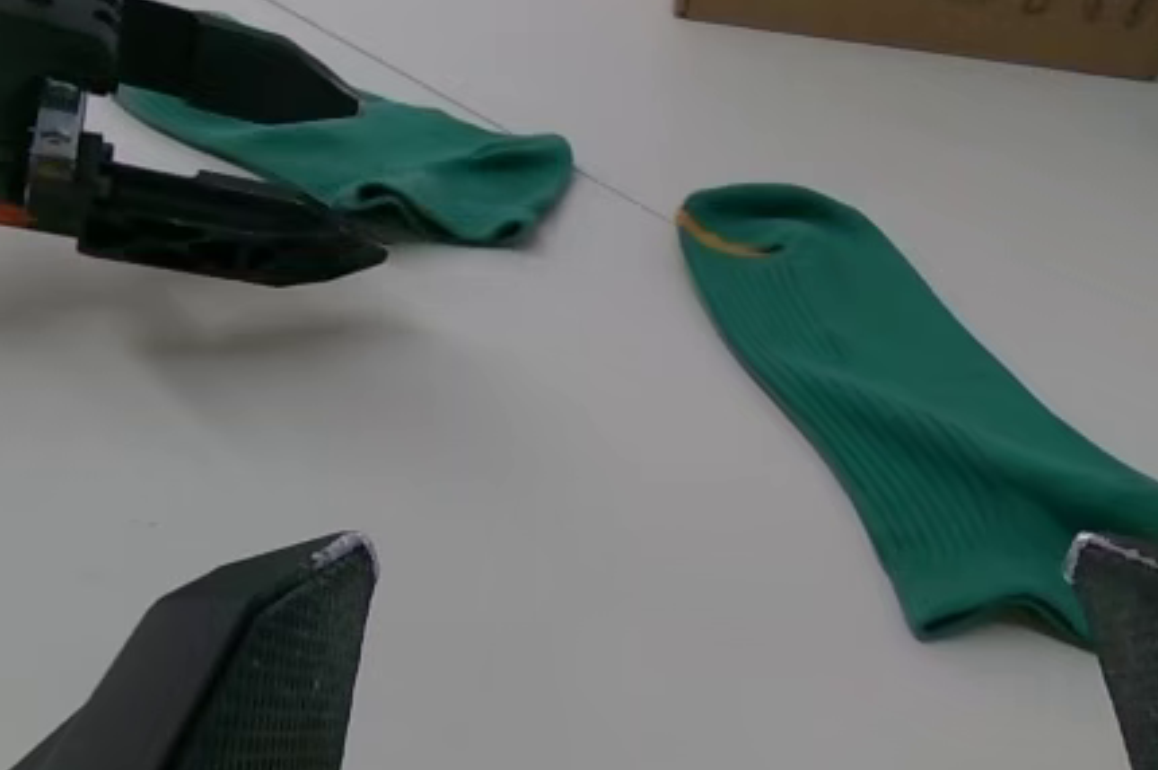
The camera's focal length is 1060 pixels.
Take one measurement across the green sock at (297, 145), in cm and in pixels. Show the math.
Physical size ≈ 17.0 cm
Edge pixels: (124, 109), (559, 201)
Size in pixels = √((559 − 124)² + (201 − 109)²) = 445 px
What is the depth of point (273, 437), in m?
0.266
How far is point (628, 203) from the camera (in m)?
0.390
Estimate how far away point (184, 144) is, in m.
0.379
